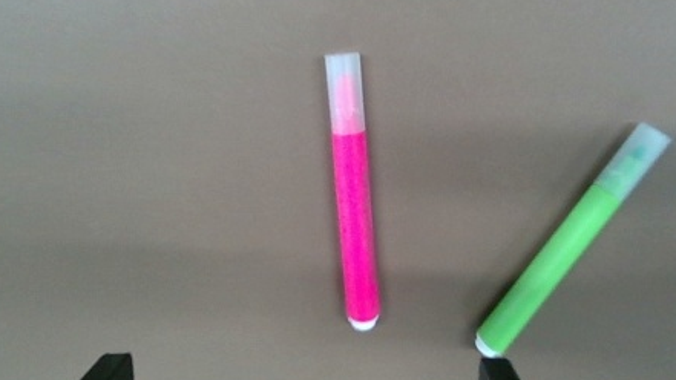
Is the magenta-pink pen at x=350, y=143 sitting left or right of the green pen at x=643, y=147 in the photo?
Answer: Left
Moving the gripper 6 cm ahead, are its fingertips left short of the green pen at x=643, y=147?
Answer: Yep
